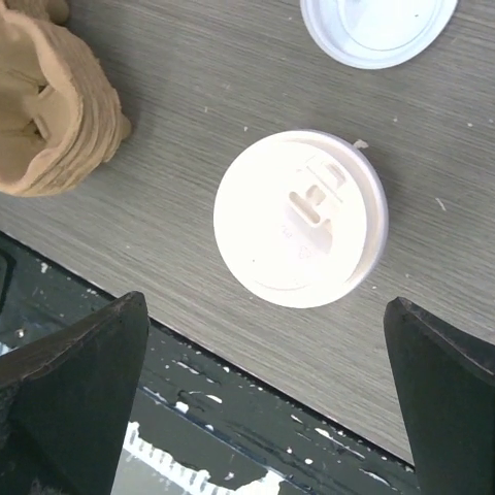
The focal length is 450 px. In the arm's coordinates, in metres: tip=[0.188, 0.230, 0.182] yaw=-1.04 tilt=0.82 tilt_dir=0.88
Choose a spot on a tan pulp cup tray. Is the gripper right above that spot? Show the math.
Tan pulp cup tray: pixel (40, 123)
Spot straight below the gripper: (318, 274)
Gap right in the image ~ -0.228 m
Gap up in the image ~ 0.094 m
Image right, in the arm's axes = (cos(yaw), sin(yaw)) = (cos(-1.04), sin(-1.04)) = (0.506, -0.862)
Image up, in the arm's axes = (-sin(yaw), cos(yaw)) = (0.862, 0.506)
Move = gap right * image right + gap up * image up = -0.228 * (0.506, -0.862) + 0.094 * (0.862, 0.506) = (-0.034, 0.244) m
Target = tip + move = (0.188, 0.230) + (-0.034, 0.244) = (0.154, 0.474) m
Distance to move = sqrt((-0.034)**2 + 0.244**2) = 0.246 m
Lined up (within 0.02 m)? 0.246 >= 0.02, so no
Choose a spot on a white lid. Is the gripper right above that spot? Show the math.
White lid: pixel (371, 33)
Spot straight below the gripper: (318, 274)
Gap right in the image ~ 0.011 m
Gap up in the image ~ 0.139 m
Image right, in the arm's axes = (cos(yaw), sin(yaw)) = (cos(-1.04), sin(-1.04)) = (0.506, -0.862)
Image up, in the arm's axes = (-sin(yaw), cos(yaw)) = (0.862, 0.506)
Move = gap right * image right + gap up * image up = 0.011 * (0.506, -0.862) + 0.139 * (0.862, 0.506) = (0.125, 0.061) m
Target = tip + move = (0.188, 0.230) + (0.125, 0.061) = (0.313, 0.291) m
Distance to move = sqrt(0.125**2 + 0.061**2) = 0.139 m
Lined up (within 0.02 m)? 0.139 >= 0.02, so no
